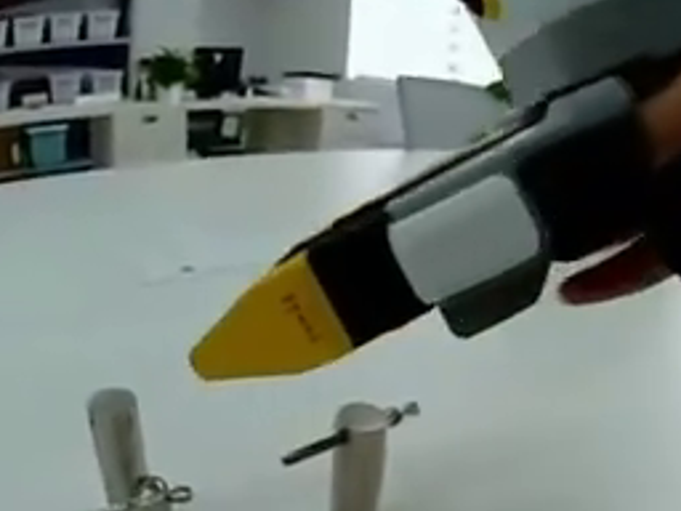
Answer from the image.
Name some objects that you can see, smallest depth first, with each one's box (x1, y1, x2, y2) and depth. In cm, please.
1. office chair: [396, 77, 508, 149], 140.2 cm
2. green potted plant: [141, 48, 194, 104], 297.3 cm
3. white plastic bin: [13, 13, 48, 48], 383.7 cm
4. white plastic bin: [48, 11, 82, 45], 399.6 cm
5. white plastic bin: [88, 8, 120, 43], 416.0 cm
6. white plastic bin: [48, 72, 82, 104], 421.6 cm

